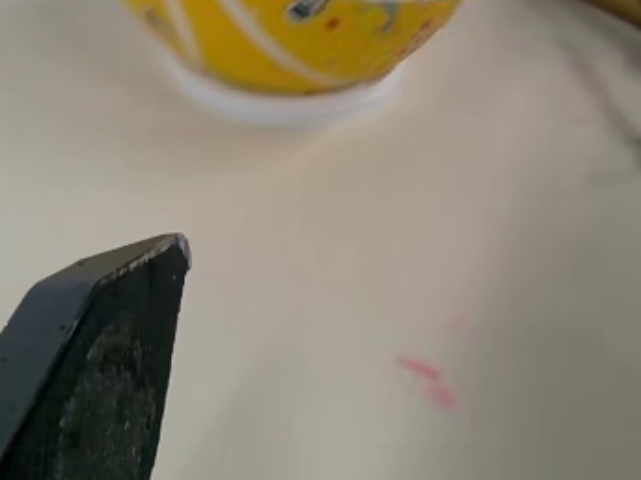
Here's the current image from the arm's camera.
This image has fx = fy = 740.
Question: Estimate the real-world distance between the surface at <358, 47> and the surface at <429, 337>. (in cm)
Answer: About 11.6 cm

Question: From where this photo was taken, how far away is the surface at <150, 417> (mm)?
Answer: About 90 mm

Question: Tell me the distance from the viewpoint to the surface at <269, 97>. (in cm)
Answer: About 31.0 cm

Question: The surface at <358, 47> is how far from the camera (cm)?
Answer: About 27.7 cm

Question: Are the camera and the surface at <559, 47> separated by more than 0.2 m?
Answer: Yes

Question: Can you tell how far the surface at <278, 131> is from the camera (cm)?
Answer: About 31.9 cm

